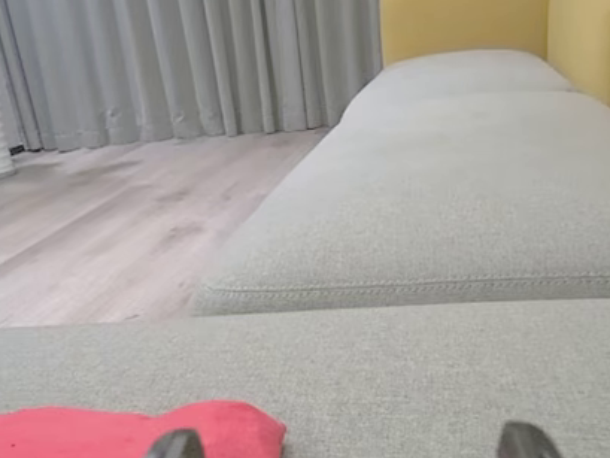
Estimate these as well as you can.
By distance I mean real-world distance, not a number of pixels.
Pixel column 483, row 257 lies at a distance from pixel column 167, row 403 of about 36.9 cm.
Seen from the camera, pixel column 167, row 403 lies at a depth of 35.4 cm.
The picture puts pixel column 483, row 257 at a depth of 64.2 cm.
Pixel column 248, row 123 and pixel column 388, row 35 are 124.9 cm apart.
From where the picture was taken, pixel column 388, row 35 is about 285.8 cm away.
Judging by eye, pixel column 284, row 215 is 79.9 cm from the camera.
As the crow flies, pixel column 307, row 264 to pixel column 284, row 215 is 12.9 cm.
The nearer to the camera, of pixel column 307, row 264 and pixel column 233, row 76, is pixel column 307, row 264.
